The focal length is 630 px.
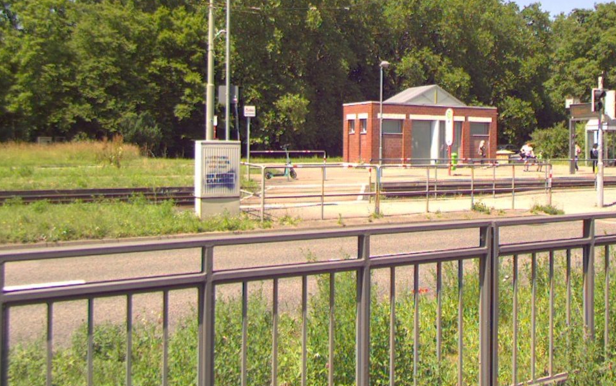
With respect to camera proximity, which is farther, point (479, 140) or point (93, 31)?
point (93, 31)

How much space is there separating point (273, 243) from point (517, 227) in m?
4.73

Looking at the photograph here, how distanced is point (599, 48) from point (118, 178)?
171 feet

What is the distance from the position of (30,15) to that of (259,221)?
54.7 metres

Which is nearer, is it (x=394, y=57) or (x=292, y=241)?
(x=292, y=241)

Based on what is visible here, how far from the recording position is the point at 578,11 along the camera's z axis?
64679mm

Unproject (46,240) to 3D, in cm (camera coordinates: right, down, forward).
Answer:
(-387, 66, 993)

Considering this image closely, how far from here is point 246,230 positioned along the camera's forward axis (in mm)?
11217

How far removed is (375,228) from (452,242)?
2.34 metres

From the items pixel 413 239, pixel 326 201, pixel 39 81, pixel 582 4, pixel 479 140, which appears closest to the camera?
pixel 413 239

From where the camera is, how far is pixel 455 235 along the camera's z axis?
10607mm

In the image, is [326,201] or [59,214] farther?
[326,201]

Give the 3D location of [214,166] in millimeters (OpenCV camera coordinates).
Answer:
(-1652, -459, 11608)

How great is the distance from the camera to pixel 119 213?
1128 cm

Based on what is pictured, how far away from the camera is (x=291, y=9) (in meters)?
55.6

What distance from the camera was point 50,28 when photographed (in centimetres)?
5744

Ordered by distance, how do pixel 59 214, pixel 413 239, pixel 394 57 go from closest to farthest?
pixel 413 239, pixel 59 214, pixel 394 57

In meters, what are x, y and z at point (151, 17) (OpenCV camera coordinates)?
(-12.74, -13.81, 52.36)

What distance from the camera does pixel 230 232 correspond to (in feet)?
36.4

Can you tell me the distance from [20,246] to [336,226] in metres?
5.22

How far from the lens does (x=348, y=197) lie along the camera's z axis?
1536cm

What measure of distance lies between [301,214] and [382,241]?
8.82ft

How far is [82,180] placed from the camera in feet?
63.6
